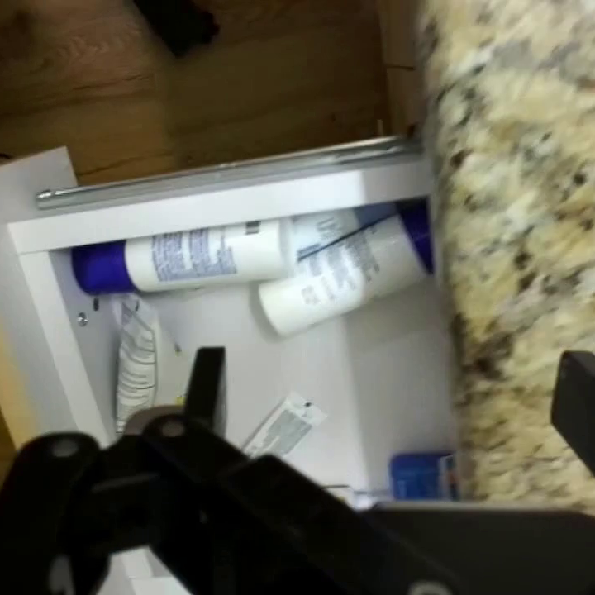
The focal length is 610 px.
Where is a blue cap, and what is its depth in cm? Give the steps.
Position in the image: (99, 261)
Endpoints: (74, 273), (126, 266)
Size in the image = √((126 - 74)² + (273 - 266)²) = 52 px
Actual size ≈ 2.5 cm
Depth = focal length · actual size / size in the image = 610 · 2.5 / 52 = 29.3 cm
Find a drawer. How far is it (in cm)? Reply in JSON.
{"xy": [47, 224], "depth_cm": 27.5}
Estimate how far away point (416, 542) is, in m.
0.089
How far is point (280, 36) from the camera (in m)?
0.964
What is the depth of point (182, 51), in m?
0.966
